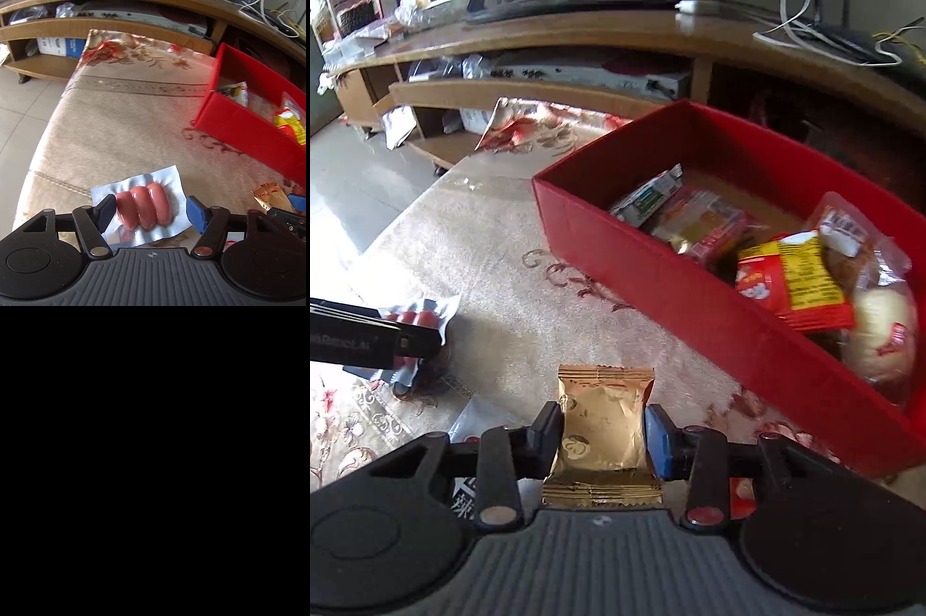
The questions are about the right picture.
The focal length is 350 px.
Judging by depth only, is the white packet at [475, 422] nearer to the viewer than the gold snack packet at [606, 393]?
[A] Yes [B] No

[B] No

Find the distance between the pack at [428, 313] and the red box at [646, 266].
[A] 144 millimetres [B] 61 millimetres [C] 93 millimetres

[A] 144 millimetres

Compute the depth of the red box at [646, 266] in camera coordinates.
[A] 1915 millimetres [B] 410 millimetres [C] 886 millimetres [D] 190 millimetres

[D] 190 millimetres

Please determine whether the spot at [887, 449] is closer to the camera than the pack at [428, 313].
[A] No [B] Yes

[B] Yes

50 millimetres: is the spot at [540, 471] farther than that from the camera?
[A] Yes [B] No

[A] Yes

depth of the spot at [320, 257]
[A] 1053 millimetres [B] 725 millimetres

[B] 725 millimetres

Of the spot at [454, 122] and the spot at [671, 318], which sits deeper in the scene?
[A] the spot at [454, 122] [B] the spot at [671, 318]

[A] the spot at [454, 122]

